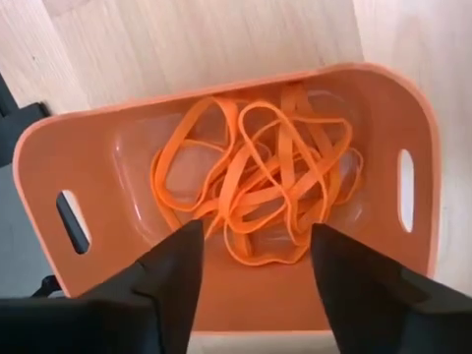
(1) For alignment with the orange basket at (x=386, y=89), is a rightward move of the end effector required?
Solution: Yes.
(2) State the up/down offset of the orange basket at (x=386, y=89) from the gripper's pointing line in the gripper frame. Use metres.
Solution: 0.047 meters up.
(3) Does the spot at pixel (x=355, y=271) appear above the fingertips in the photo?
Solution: No.
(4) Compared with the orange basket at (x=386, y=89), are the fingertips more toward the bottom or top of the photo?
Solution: Bottom.
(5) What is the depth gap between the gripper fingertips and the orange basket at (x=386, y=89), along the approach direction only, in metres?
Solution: 0.009 meters.
